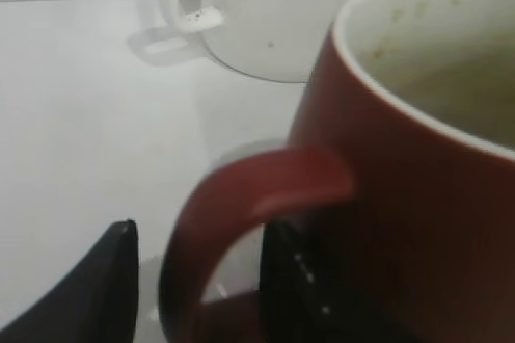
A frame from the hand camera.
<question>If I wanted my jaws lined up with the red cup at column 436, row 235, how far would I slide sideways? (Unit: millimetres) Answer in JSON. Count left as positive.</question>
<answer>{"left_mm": -40}</answer>
